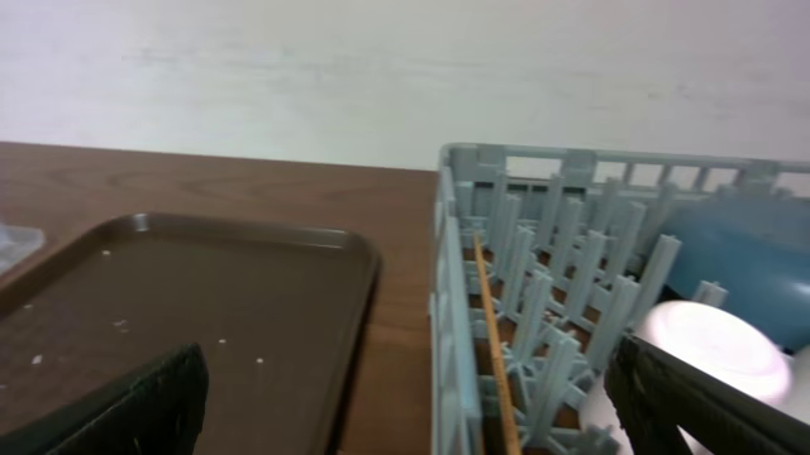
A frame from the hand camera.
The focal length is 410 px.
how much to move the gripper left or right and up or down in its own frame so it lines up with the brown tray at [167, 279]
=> 21.7 cm left and 13.0 cm down
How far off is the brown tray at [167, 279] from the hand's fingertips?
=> 35.4 cm
